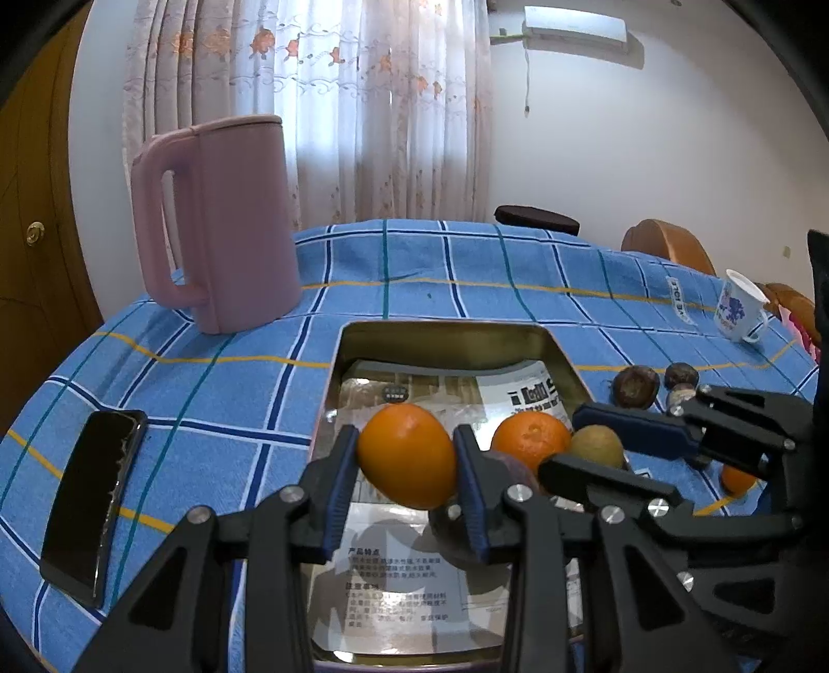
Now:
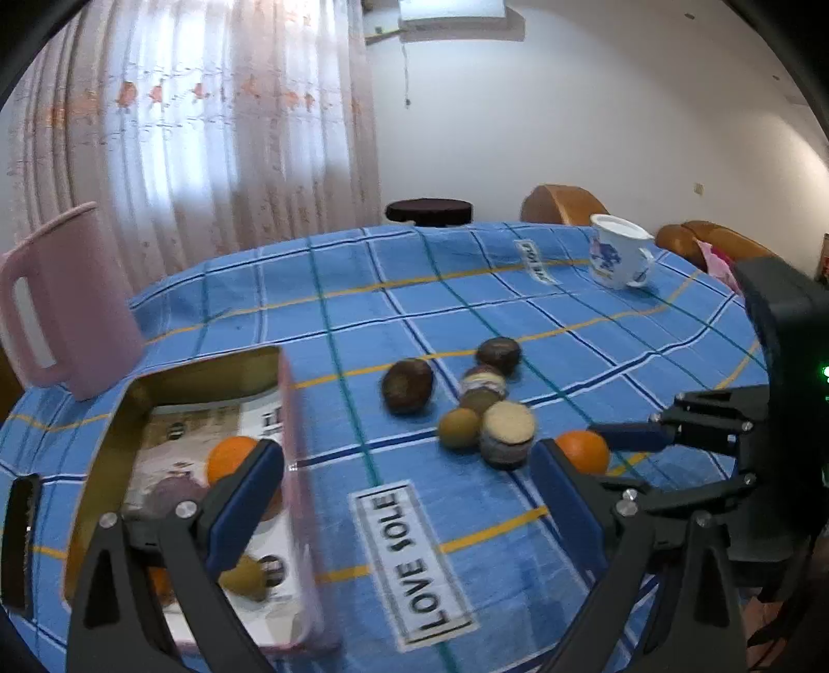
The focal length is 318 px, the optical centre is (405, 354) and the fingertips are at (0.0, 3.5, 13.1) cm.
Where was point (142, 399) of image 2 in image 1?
[346, 349]
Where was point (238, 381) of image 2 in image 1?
[466, 352]
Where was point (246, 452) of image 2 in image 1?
[557, 429]
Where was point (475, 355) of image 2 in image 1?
[665, 374]
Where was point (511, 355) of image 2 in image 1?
[694, 381]
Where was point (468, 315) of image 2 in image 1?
[643, 336]
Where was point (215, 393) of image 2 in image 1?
[438, 360]
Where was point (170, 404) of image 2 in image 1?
[378, 360]
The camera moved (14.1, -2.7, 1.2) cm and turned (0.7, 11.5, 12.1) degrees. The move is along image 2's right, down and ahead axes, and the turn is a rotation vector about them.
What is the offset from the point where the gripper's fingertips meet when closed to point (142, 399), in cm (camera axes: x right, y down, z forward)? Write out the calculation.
Match in image 1: (346, 349)
Lens distortion: too large to triangulate
Depth by eye ≈ 19.8 cm
Right of the camera ≈ -22.3 cm
Down from the camera ≈ 3.9 cm
From the fingertips = (right, down, depth) − fingertips = (-22.3, 3.9, 19.8) − (0.0, 3.5, 13.1) = (-22.3, 0.4, 6.7) cm
Would the fingertips close on that exact spot? no
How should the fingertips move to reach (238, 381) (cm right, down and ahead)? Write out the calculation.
Match in image 1: (466, 352)
Lens distortion: too large to triangulate
Depth by eye ≈ 22.7 cm
Right of the camera ≈ -13.3 cm
Down from the camera ≈ 2.2 cm
From the fingertips = (right, down, depth) − fingertips = (-13.3, 2.2, 22.7) − (0.0, 3.5, 13.1) = (-13.3, -1.3, 9.6) cm
Would the fingertips close on that exact spot? no
